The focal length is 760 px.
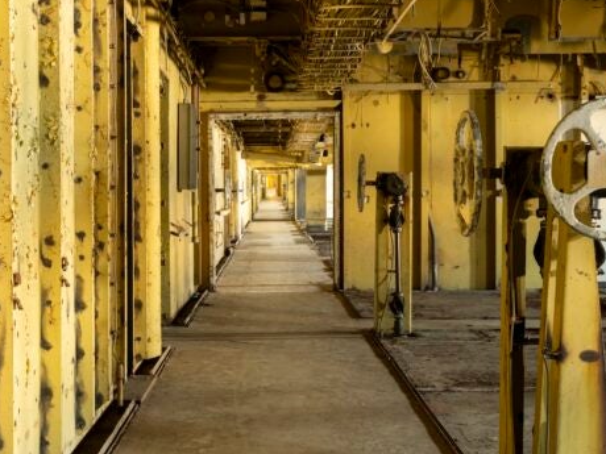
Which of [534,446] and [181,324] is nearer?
[534,446]

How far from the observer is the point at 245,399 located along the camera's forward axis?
14.8ft

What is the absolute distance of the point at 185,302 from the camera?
833 centimetres

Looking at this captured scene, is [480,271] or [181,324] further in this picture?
[480,271]

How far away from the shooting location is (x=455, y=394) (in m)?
4.60

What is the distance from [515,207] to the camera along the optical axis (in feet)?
9.77

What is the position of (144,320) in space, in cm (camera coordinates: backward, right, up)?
(-526, -112, -66)

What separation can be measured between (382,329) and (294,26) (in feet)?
10.9

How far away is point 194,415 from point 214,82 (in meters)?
5.97

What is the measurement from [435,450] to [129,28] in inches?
128

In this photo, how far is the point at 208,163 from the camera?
30.5 ft

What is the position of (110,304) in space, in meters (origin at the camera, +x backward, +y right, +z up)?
(-4.03, -1.04, -0.42)

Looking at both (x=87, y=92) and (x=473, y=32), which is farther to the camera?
(x=473, y=32)

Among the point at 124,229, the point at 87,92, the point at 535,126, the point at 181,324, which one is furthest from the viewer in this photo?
the point at 535,126

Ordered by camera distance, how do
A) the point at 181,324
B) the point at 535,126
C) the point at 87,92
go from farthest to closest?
1. the point at 535,126
2. the point at 181,324
3. the point at 87,92

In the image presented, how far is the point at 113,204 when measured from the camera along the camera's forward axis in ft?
13.7

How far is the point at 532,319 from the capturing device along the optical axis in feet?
24.2

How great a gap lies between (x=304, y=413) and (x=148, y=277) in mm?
1696

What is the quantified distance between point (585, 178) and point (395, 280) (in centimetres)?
394

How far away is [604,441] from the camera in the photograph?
271cm

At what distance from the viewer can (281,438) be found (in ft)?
12.4

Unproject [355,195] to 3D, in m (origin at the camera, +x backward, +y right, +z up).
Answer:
(-9.42, 0.63, 0.39)

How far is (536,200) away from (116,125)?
241 centimetres
